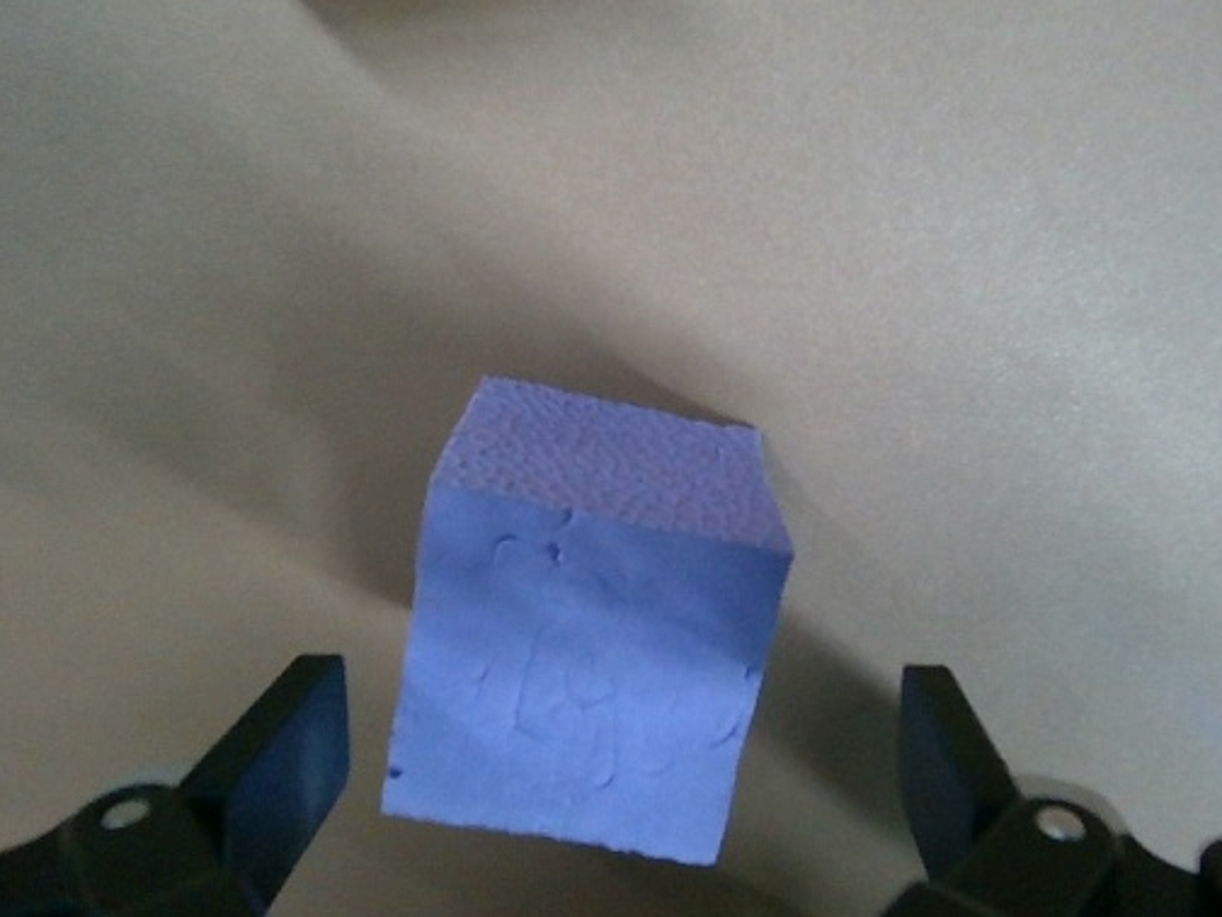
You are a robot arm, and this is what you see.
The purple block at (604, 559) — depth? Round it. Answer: The purple block at (604, 559) sits 6 in from the camera.
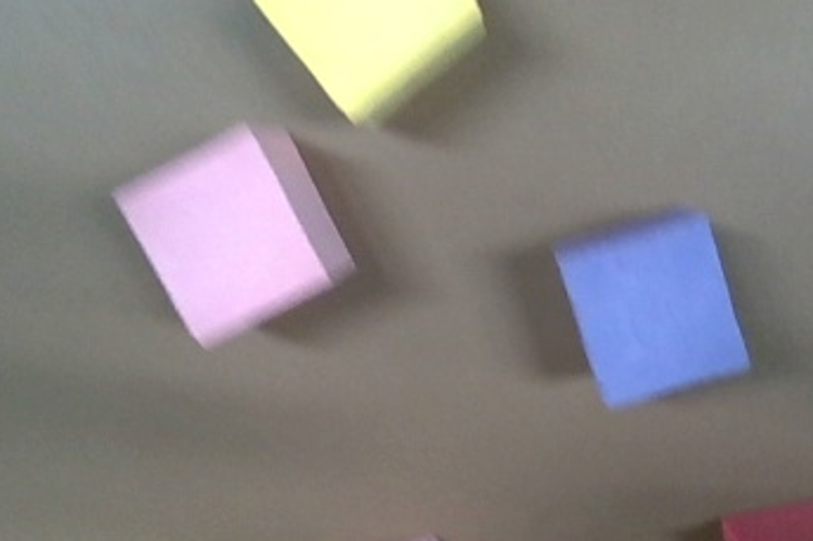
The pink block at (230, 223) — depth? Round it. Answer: The pink block at (230, 223) sits 14 in from the camera.
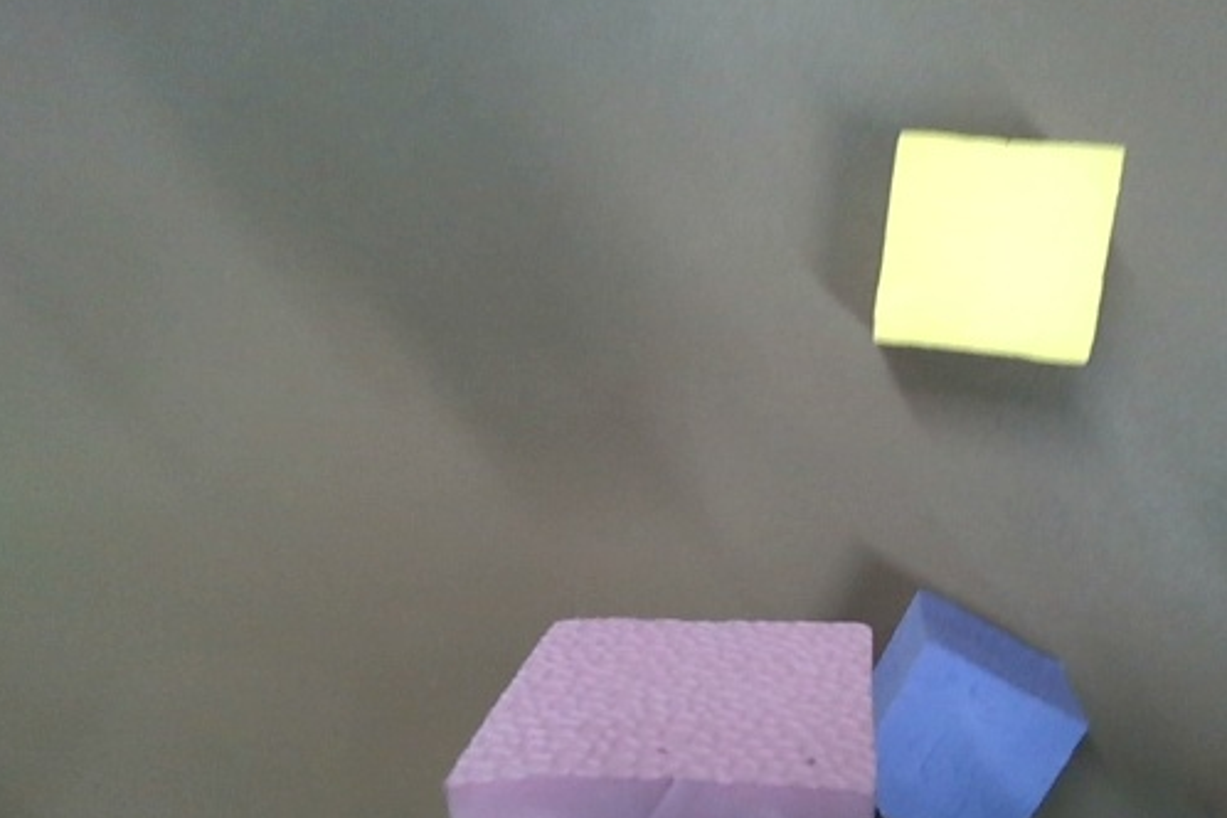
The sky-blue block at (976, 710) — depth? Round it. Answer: The sky-blue block at (976, 710) sits 12 in from the camera.
